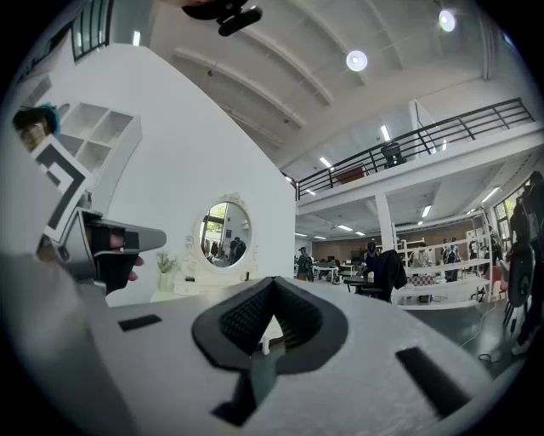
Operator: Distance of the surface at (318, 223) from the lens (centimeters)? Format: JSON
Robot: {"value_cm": 509.7}
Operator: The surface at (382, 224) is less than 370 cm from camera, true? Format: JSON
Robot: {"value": true}
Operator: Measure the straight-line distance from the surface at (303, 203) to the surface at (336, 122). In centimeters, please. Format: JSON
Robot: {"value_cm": 305.8}
